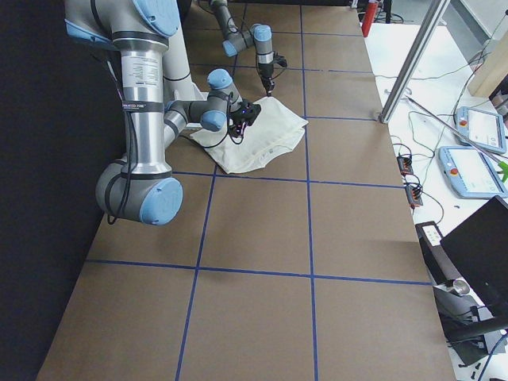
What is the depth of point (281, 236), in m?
1.088
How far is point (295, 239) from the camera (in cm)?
108.5
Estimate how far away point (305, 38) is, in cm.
188.4
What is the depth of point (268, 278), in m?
1.000
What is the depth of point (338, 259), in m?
1.037
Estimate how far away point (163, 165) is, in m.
0.686
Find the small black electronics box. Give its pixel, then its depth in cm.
(404, 163), 137.7 cm
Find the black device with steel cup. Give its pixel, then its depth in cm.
(465, 321), 97.8 cm
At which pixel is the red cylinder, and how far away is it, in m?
(371, 11), 1.966 m
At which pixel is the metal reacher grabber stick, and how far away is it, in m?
(497, 153), 1.449 m
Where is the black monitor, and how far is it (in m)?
(477, 248), 0.868 m
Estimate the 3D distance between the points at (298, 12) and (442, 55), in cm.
102.1
